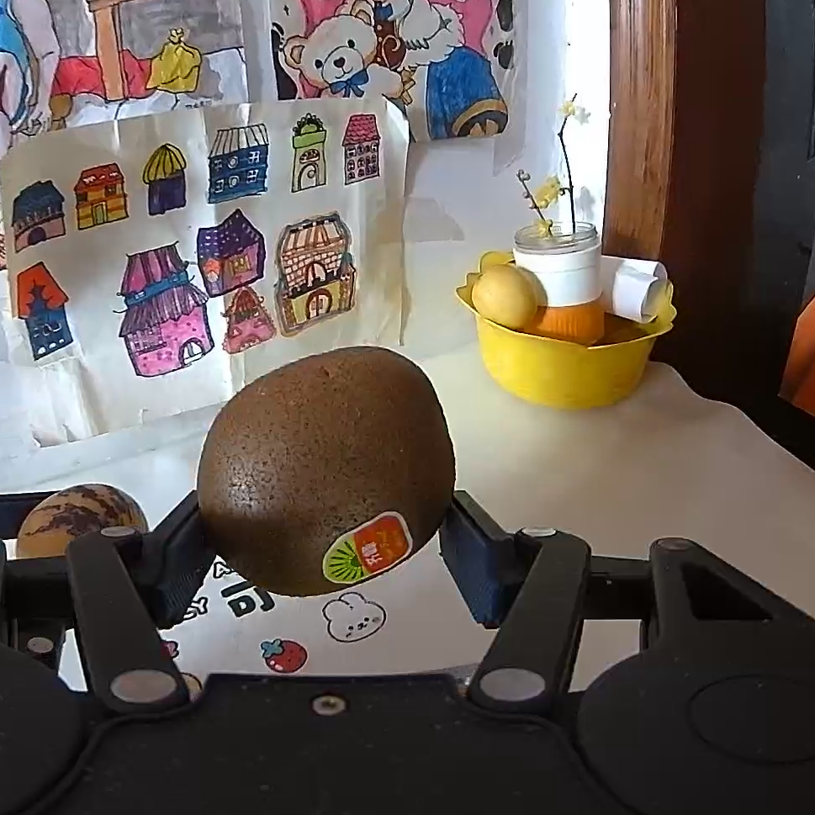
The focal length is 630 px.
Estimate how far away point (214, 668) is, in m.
0.361
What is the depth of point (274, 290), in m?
0.553
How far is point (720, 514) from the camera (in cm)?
42.8
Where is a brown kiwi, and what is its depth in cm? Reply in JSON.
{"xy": [327, 468], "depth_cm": 11.4}
